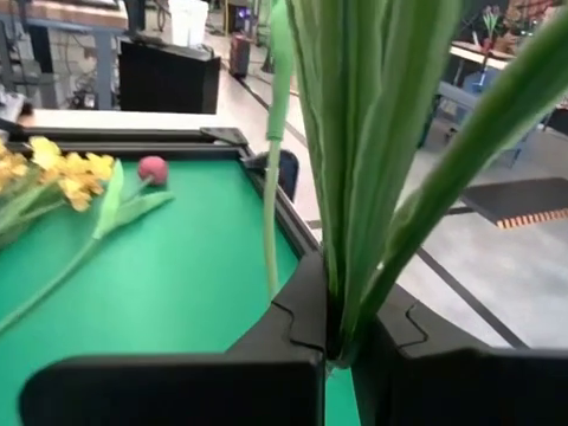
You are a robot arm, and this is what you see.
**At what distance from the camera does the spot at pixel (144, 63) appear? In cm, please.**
Close to 223.7 cm.

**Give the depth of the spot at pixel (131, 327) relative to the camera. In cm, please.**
Its depth is about 28.1 cm.

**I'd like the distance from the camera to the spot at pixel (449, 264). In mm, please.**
Looks like 1858 mm.

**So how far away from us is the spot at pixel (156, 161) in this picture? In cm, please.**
I'd estimate 44.9 cm.

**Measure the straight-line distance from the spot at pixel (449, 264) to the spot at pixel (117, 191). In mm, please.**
About 1790 mm.

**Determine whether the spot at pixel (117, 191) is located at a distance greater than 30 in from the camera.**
no

